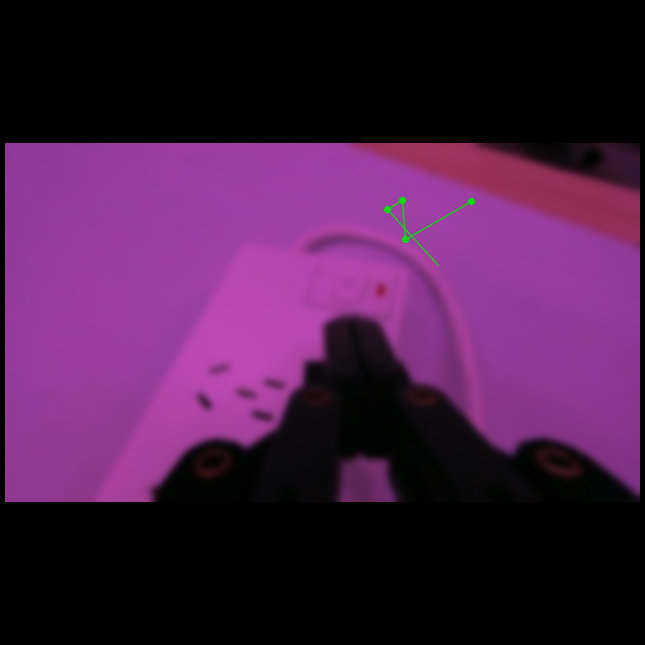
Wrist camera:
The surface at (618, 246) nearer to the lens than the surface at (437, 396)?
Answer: No
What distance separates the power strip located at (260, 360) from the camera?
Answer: The depth is 12.8 cm.
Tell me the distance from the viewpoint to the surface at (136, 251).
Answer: 20.6 cm, roughly.
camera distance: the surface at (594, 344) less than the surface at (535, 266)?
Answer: Yes
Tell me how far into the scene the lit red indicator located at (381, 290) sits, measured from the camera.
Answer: Roughly 14.2 cm from the viewpoint.
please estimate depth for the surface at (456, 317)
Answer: 15.4 cm.
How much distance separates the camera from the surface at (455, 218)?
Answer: 20.6 cm or so.
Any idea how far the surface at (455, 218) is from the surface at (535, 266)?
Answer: Looks like 5.6 cm.
